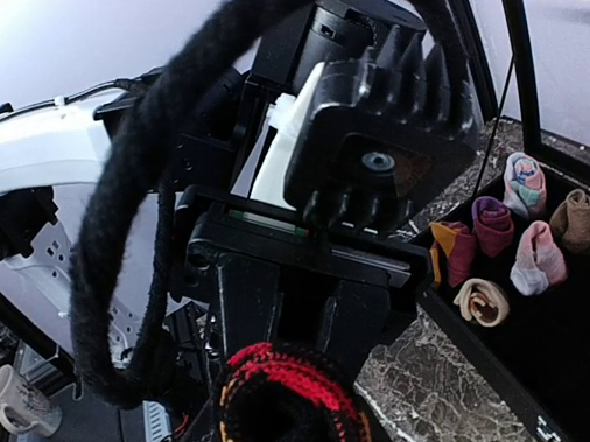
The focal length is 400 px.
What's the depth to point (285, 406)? 0.072 meters
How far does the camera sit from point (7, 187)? 0.264 meters
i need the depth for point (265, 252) 0.131 meters
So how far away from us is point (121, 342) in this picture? 0.425 meters
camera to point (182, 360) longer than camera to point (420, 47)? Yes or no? yes
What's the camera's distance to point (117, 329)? 0.423 meters
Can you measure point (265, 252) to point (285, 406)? 0.065 meters
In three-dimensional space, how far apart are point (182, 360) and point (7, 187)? 0.432 meters
